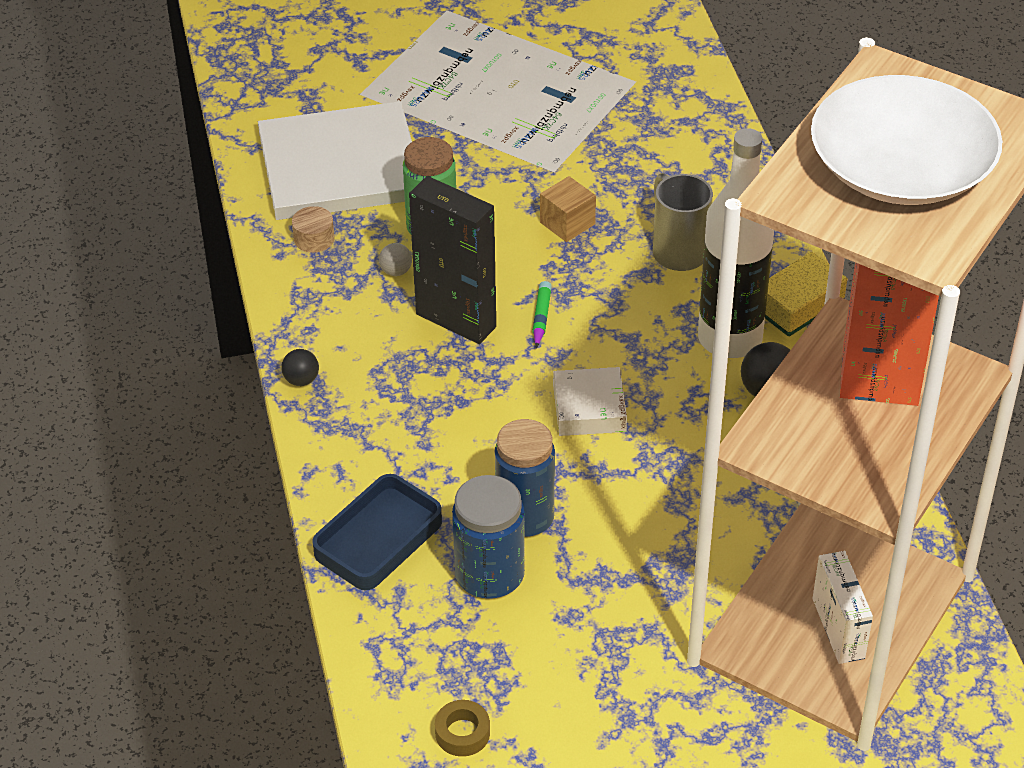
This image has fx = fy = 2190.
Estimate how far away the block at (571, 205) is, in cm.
276.6
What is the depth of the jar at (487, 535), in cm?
238.7
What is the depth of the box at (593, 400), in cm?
244.8
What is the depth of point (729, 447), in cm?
201.2
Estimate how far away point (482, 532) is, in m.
2.215
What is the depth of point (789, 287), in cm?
255.4
